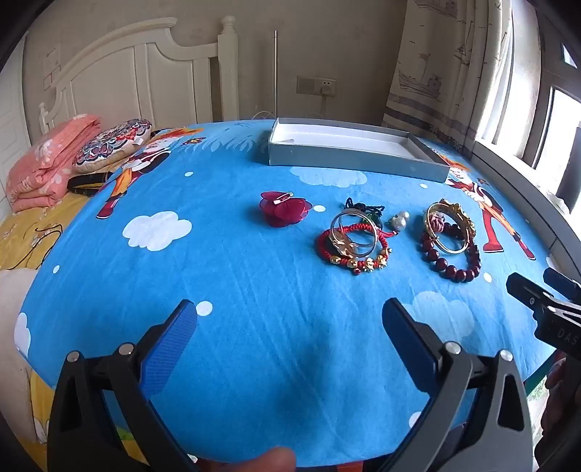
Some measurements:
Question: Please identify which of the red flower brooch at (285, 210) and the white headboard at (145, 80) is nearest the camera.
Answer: The red flower brooch.

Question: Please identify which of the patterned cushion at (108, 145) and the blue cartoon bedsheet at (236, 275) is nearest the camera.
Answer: The blue cartoon bedsheet.

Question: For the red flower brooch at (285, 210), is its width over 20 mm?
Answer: Yes

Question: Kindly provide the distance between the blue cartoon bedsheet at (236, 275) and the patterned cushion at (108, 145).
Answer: Roughly 77.2 cm.

